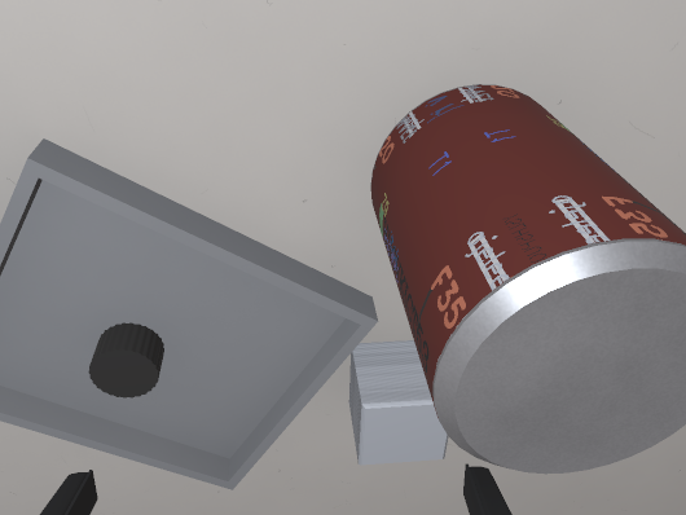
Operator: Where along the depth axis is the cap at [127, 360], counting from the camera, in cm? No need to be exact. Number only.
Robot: 24
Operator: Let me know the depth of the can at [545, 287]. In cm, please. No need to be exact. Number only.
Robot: 12
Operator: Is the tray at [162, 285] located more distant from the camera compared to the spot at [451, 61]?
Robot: Yes
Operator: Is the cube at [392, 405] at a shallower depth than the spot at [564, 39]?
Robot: No
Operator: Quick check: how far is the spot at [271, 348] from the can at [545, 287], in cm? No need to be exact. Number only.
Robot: 16
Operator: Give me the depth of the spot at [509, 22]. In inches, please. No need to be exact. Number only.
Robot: 8
